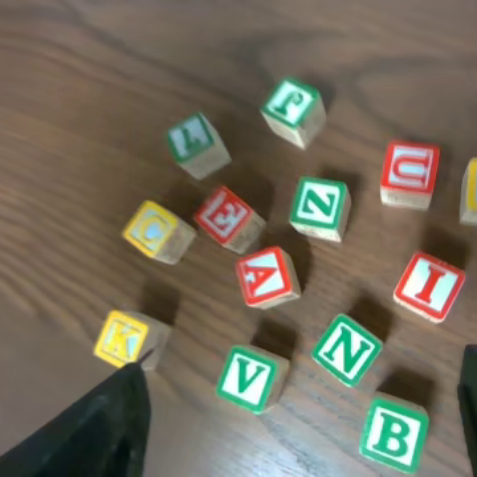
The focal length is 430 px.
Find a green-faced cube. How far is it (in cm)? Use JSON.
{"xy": [196, 146], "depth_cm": 29.0}
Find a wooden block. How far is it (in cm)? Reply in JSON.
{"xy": [158, 232], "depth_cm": 28.2}
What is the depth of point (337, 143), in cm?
30.0
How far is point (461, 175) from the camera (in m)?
0.274
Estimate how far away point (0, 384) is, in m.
0.317
